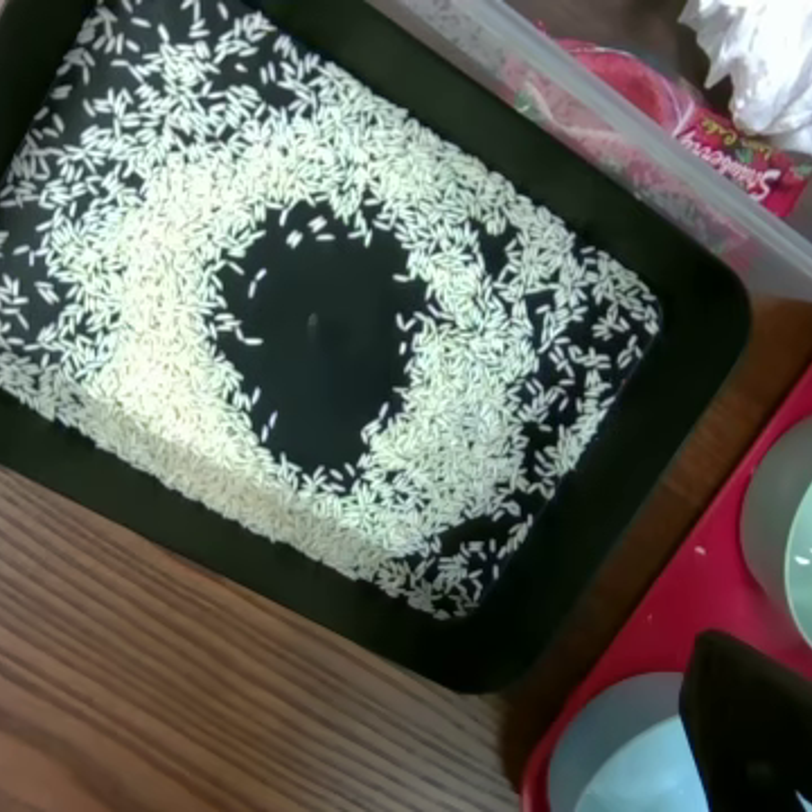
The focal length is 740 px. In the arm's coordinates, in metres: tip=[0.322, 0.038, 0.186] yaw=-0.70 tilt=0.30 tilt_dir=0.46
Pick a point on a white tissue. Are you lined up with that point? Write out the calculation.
White tissue: pixel (772, 41)
Going straight down, the gripper lands at: (271, 405)
Gap right in the picture ≈ 0.170 m
Gap up in the picture ≈ 0.132 m
Picture right, in the arm's axes = (cos(yaw), sin(yaw)) = (cos(-0.70), sin(-0.70)) = (0.765, -0.644)
Picture up, in the arm's axes = (-sin(yaw), cos(yaw)) = (0.644, 0.765)
Move = gap right * picture right + gap up * picture up = 0.170 * (0.765, -0.644) + 0.132 * (0.644, 0.765) = (0.215, -0.009) m
Goal = tip + move = (0.322, 0.038) + (0.215, -0.009) = (0.537, 0.029) m
Length of the move = sqrt(0.215^2 + (-0.009)^2) = 0.215 m
Lined up (within 0.02 m)? 0.215 >= 0.02, so no
